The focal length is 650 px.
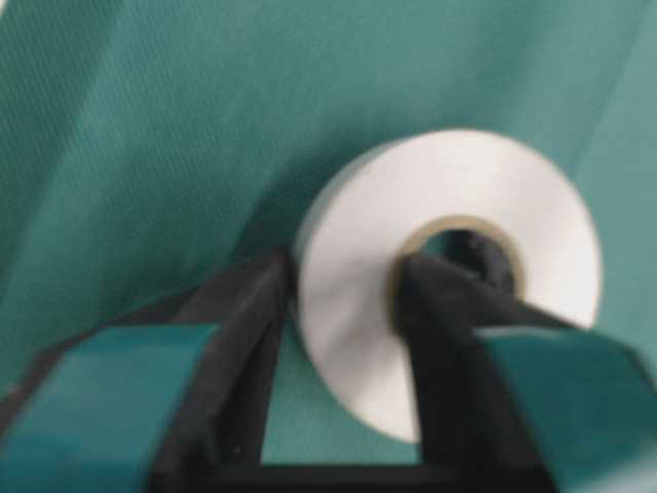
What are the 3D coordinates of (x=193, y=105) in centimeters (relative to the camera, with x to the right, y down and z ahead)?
(-2.8, -3.1, 14.9)

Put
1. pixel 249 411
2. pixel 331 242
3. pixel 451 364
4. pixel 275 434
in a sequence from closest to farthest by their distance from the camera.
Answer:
pixel 451 364
pixel 249 411
pixel 331 242
pixel 275 434

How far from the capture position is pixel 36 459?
0.208ft

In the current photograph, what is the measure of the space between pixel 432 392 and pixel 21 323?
3.66 inches

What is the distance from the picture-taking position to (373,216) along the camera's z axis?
14.5cm

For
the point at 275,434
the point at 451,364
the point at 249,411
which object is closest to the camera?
the point at 451,364

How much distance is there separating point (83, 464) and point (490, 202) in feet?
0.368

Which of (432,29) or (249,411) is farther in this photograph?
(432,29)

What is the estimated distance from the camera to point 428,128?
16.4cm

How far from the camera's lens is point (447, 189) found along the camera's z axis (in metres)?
0.148

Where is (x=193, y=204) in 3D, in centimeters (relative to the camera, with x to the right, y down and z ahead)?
(-2.9, -0.9, 15.3)

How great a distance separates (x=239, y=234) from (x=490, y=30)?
0.265 feet

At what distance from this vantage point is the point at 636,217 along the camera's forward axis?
18.3 centimetres

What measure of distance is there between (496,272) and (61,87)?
0.110 metres

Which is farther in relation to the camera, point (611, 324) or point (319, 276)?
point (611, 324)

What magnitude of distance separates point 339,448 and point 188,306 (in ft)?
0.270

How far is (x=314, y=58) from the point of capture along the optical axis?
15.5cm

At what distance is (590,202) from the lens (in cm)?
17.8

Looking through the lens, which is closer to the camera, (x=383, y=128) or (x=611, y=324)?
(x=383, y=128)

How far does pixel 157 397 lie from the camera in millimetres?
72

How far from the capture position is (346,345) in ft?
0.487

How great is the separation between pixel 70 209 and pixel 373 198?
68mm

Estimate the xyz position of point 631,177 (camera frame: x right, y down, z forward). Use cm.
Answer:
(8.7, -1.8, 18.0)
